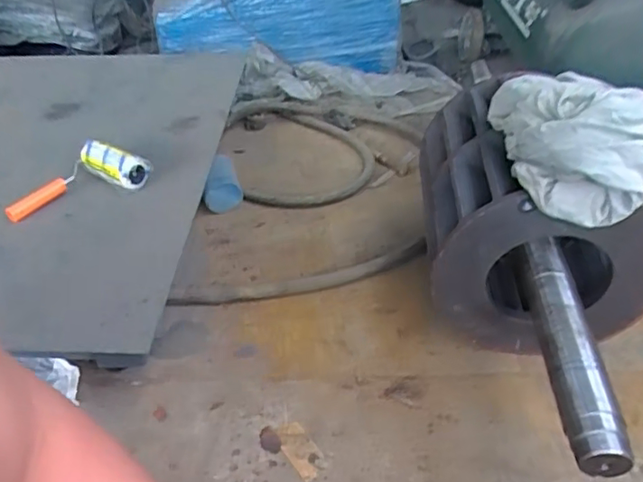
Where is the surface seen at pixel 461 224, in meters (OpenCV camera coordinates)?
(0.175, -0.021, 0.717)

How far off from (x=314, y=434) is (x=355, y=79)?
200.1 centimetres

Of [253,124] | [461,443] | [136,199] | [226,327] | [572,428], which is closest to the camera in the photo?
[572,428]

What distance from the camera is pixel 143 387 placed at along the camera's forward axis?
0.819 m

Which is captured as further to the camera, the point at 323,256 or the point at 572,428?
the point at 323,256

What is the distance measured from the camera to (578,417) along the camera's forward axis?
56.8 cm

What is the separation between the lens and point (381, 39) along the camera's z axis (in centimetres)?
247.7

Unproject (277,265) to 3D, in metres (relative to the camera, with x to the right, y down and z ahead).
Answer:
(-0.087, 0.049, 1.095)

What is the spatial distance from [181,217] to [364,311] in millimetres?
374

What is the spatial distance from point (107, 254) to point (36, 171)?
0.405m

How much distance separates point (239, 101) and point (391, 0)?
77.7cm

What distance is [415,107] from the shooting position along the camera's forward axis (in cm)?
188.4

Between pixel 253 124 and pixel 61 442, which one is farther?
pixel 253 124

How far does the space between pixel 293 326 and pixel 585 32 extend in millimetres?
839

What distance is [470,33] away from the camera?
73.34 inches

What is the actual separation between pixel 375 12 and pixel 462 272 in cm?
213.6

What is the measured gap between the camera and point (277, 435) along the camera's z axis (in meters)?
0.746

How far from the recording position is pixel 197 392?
808mm

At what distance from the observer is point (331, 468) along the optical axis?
70.3 centimetres

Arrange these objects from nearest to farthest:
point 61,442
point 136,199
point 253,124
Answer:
1. point 61,442
2. point 136,199
3. point 253,124

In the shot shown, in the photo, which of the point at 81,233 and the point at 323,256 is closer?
the point at 81,233

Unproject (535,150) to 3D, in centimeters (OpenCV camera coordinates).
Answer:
(25.2, -10.7, 68.1)

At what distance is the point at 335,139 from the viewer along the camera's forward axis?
69.55 inches
